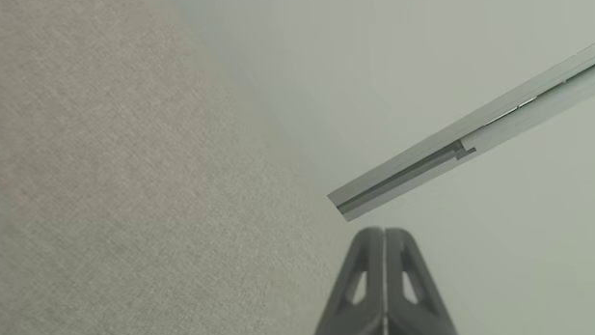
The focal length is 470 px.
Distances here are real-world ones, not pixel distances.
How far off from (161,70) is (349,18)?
42.6 cm

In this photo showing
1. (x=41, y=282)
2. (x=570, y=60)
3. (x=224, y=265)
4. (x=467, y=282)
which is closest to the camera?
(x=41, y=282)

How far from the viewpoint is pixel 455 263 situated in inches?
32.53

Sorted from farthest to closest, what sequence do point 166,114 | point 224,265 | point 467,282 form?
point 467,282 > point 166,114 > point 224,265

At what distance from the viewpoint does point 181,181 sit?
0.281m

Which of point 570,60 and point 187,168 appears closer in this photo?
point 187,168

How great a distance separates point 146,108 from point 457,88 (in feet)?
1.744

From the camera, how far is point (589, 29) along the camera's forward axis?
0.628 m

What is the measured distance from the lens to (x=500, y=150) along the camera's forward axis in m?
0.730

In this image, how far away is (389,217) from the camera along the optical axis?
0.811 m

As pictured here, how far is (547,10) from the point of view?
63.1cm

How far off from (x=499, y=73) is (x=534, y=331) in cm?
52.8

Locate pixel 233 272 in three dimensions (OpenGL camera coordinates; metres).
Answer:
(-0.035, -0.059, -0.272)

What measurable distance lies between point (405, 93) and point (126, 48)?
1.609ft

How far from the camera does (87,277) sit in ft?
0.670

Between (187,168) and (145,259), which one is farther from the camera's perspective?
(187,168)

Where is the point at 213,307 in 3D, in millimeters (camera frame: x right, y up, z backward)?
(-42, -71, -247)

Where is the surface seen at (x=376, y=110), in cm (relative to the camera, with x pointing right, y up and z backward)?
(12.5, 8.9, -73.8)

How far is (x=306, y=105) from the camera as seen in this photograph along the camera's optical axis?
0.756 meters

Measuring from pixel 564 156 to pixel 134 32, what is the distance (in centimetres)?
66.2

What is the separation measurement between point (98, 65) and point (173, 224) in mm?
97

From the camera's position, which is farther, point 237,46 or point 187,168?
point 237,46

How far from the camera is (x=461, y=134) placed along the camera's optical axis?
729 mm
